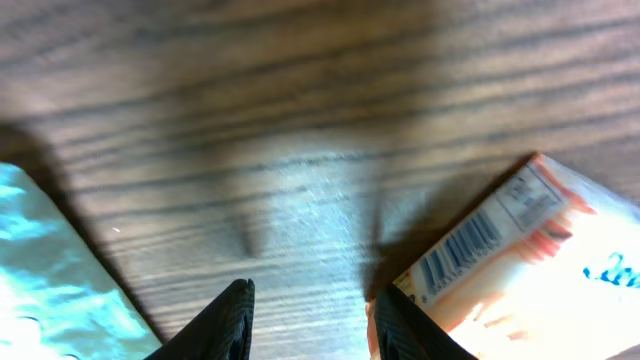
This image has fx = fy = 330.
- closest to lens, the point at 425,331 or the point at 64,214: The point at 425,331.
- the point at 323,159 distance to camera: 8.4 cm.
- the point at 188,133 ↔ the point at 298,176 distance: 3.0 cm.
